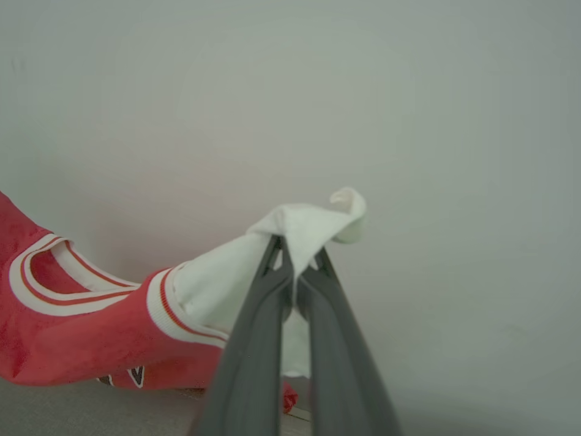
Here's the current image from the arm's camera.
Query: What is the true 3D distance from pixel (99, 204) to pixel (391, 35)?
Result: 34 cm.
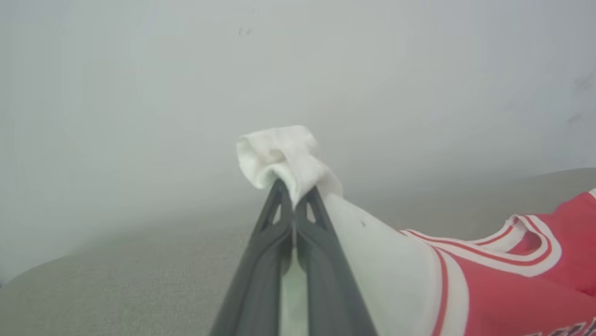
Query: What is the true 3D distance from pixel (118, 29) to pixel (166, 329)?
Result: 41 cm.
